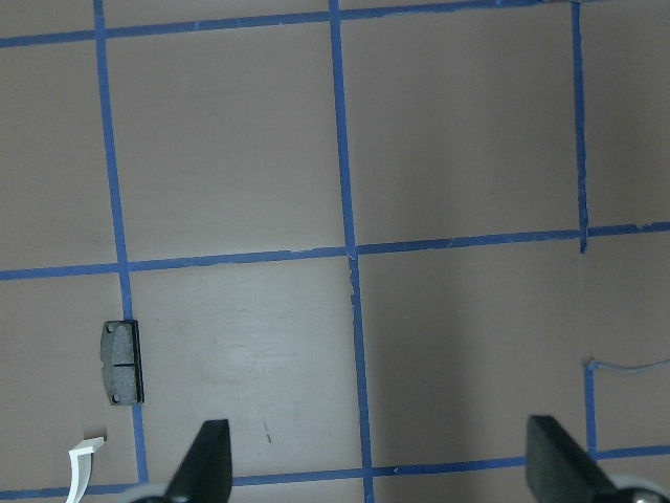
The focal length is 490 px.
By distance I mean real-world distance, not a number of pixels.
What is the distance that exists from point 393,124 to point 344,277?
0.166 meters

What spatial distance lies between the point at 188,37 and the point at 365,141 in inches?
8.25

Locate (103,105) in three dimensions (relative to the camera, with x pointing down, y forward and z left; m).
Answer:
(-0.153, 0.500, 0.242)

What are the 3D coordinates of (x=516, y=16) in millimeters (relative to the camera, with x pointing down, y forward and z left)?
(-241, 493, -182)

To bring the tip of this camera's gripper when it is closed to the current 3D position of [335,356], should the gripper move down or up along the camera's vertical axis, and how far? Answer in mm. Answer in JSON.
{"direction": "down", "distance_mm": 52}

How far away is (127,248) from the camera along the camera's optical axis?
508mm

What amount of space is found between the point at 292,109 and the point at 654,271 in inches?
16.31

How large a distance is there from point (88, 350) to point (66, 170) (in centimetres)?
19.0

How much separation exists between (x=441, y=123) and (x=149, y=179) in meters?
0.308

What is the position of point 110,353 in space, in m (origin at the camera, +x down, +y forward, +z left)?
(0.105, 0.507, 0.238)

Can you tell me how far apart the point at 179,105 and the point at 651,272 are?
0.521 metres

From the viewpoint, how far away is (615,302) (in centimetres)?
51.0

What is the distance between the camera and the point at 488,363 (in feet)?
1.687

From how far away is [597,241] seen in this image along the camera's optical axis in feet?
1.661

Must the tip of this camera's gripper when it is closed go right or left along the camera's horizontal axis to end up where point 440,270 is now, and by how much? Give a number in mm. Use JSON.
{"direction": "right", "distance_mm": 95}

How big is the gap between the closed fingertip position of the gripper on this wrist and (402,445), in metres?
0.393

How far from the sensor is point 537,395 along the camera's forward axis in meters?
0.516

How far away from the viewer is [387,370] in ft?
1.690

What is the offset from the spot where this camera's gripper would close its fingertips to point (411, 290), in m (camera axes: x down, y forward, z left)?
(-0.018, 0.350, -0.065)

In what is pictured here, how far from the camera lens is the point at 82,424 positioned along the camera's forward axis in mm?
519

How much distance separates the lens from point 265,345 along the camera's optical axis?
51.4cm

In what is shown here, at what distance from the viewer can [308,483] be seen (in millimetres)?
523
